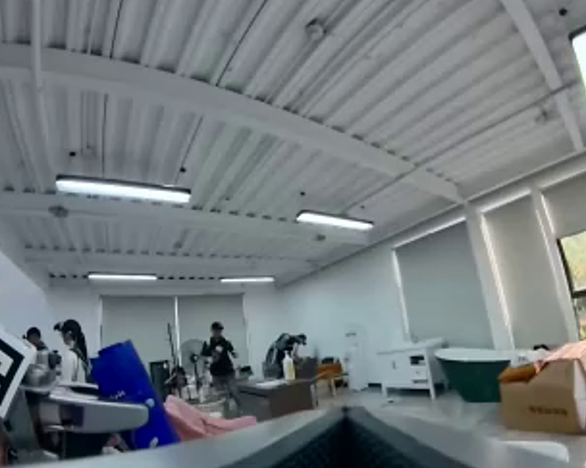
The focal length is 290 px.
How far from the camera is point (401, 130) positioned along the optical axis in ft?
8.52

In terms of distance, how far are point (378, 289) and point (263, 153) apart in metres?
3.38

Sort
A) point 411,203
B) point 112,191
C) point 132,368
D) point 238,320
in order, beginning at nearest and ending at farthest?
point 132,368 → point 112,191 → point 411,203 → point 238,320

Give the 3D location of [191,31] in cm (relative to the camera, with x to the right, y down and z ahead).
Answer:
(-64.8, -121.8, 161.1)

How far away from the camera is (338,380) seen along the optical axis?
509.3 centimetres

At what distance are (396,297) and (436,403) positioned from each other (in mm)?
1963

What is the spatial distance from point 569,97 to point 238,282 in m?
5.89

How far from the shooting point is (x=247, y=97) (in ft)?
7.05

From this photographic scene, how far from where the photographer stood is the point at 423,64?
1857 millimetres

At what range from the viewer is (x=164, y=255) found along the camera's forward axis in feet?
17.00

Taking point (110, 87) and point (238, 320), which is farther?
point (238, 320)

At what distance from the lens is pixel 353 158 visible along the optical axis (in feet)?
8.75

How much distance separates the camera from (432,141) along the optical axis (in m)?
2.76

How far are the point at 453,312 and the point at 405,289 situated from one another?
0.98m

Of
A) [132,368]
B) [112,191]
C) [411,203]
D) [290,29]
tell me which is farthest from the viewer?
[411,203]

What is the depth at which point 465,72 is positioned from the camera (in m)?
1.87

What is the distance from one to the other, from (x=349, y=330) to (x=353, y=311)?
39.9cm

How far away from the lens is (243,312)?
593.9 centimetres

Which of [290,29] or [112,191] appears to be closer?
[290,29]

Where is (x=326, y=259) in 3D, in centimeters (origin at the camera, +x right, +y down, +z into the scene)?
(68.3, 51.1, 591.1)

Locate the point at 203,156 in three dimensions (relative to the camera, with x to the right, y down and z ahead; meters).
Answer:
(-0.871, -0.743, 2.820)

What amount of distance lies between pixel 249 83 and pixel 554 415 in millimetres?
3458

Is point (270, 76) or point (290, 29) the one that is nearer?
point (290, 29)
